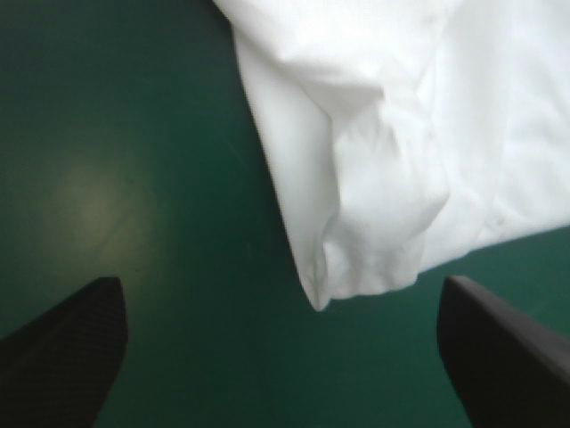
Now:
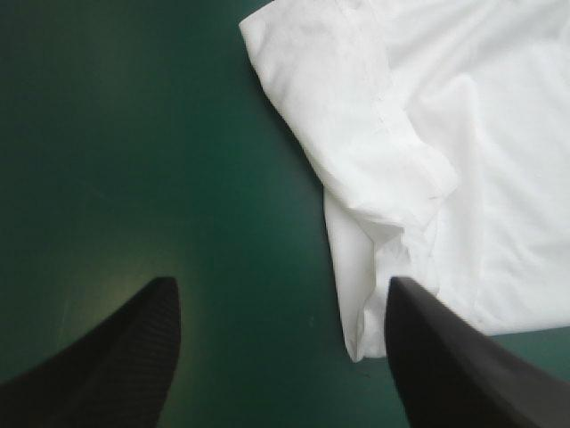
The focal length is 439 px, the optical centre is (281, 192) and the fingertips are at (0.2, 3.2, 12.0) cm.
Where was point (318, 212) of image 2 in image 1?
[230, 72]
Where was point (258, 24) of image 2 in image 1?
out of view
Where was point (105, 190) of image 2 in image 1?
out of view
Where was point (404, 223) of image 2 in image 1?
[383, 79]
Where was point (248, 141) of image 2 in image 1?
out of view
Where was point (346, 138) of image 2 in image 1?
out of view
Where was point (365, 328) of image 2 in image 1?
[328, 269]
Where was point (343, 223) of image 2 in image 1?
[273, 87]
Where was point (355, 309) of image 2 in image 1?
[310, 235]
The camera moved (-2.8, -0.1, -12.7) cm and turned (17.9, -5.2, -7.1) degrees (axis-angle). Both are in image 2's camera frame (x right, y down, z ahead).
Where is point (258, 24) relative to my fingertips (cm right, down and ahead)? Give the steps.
Same point in image 1: out of view, so can't triangulate
Depth by eye ≈ 33.7 cm
Right of the camera = (x − centre x) × depth / focal length = (258 − 281) × 33.7 / 439 = -1.8 cm
Down from the camera = (y − centre y) × depth / focal length = (24 − 192) × 33.7 / 439 = -12.9 cm
Offset = (right, down, depth) − fingertips = (-1.8, -12.9, 33.7) − (0.2, 3.2, 12.0) = (-2.0, -16.1, 21.7) cm
Is that point where the fingertips would close? no
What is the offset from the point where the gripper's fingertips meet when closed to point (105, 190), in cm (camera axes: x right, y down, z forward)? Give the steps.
Same point in image 1: out of view, so can't triangulate
Depth by eye ≈ 34.6 cm
Right of the camera ≈ -13.7 cm
Down from the camera ≈ -0.1 cm
Offset = (right, down, depth) − fingertips = (-13.7, -0.1, 34.6) − (0.2, 3.2, 12.0) = (-13.9, -3.3, 22.6) cm
Is that point where the fingertips would close? no
